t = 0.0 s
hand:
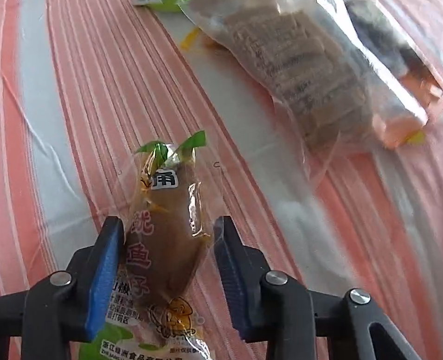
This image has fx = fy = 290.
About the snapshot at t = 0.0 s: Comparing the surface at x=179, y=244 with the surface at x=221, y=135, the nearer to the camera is the surface at x=179, y=244.
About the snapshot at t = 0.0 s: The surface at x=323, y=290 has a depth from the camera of 13.7 cm.
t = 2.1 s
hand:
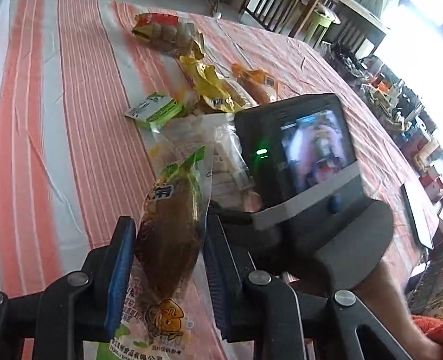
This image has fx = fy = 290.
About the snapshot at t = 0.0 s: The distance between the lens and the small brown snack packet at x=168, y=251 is 10.4 cm.
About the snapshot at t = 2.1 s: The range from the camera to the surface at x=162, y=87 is 39.0 cm.
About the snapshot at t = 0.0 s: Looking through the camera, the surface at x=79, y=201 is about 13.2 cm away.
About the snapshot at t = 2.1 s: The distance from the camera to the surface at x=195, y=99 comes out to 39.1 cm.
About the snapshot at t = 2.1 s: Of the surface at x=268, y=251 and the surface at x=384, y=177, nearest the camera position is the surface at x=268, y=251.
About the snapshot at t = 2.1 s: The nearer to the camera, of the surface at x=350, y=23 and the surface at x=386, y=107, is the surface at x=386, y=107.
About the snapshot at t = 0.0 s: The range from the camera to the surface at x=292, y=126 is 16.5 cm.
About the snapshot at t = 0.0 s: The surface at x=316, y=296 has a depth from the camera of 8.0 cm.
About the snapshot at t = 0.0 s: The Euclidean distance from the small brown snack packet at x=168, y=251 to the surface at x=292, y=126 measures 10.5 cm.
